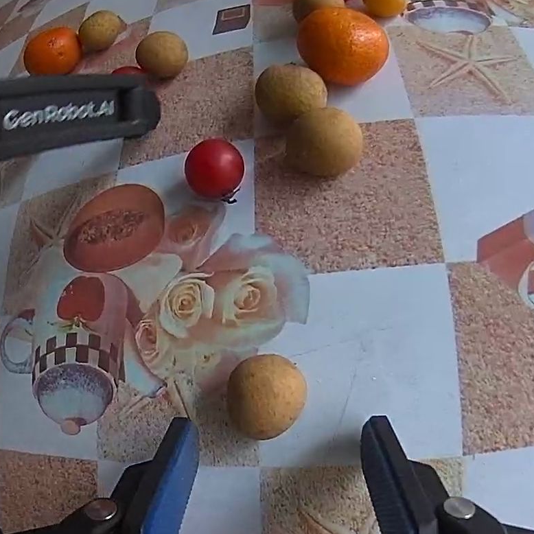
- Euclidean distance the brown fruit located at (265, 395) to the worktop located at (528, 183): 12.2 cm
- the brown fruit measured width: 2.3 cm
